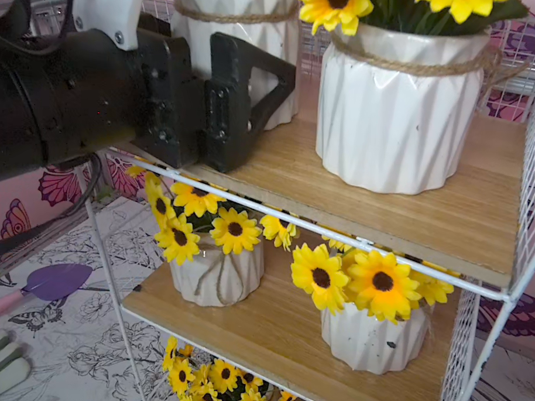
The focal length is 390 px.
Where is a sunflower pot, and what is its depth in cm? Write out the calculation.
Position in the image: (400, 84)
Edge pixels: (319, 103), (472, 116)
Span in pixels = √((472 - 319)² + (116 - 103)²) = 154 px
Physical span ≈ 8.3 cm
Depth = focal length × physical span / span in pixels = 390 × 8.3 / 154 = 21.0 cm
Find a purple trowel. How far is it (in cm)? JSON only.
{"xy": [52, 281], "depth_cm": 69.6}
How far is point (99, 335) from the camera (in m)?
0.643
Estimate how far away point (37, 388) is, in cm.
56.9
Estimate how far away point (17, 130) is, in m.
0.169
